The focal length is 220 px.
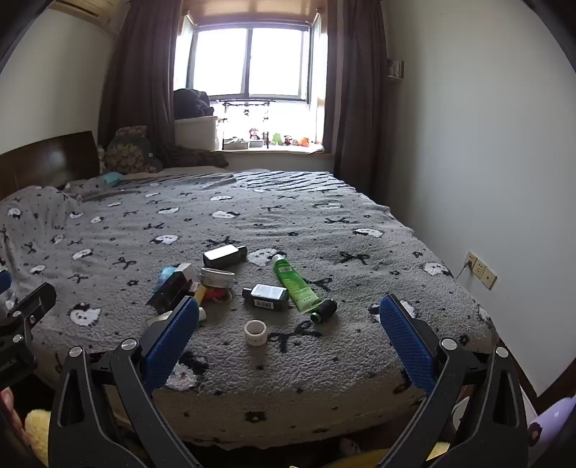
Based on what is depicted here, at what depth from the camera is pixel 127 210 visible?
790 millimetres

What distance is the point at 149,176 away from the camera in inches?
55.74

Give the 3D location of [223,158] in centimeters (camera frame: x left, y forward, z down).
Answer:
(52.8, 172.2, -65.5)

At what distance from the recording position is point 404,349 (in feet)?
0.259

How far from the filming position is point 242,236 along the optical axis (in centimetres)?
62.0

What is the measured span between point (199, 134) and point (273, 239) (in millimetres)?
1542

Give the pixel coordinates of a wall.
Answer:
(485, 144)

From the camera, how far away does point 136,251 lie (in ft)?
1.728

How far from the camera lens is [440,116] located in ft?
3.515

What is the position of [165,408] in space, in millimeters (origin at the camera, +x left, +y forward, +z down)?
(177, 211, 249)

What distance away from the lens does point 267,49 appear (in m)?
1.892

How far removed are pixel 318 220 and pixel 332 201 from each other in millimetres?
196

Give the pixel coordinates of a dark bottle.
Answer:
(268,296)

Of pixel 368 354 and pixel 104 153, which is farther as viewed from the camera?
pixel 104 153

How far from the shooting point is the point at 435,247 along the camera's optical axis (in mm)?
1288

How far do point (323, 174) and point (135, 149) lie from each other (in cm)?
150.9

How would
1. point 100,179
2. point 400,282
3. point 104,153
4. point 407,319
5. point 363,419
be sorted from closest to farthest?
point 407,319
point 363,419
point 400,282
point 100,179
point 104,153

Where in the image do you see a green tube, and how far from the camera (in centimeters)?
[293, 284], 42.9 centimeters

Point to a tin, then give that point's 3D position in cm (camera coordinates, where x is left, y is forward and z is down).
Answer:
[217, 278], at (12.7, 38.5, 7.6)

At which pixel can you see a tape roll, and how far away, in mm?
[255,333], 316 mm

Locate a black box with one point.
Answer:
(224, 256)

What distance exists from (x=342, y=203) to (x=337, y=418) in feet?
2.510

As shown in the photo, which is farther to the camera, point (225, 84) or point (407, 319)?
point (225, 84)
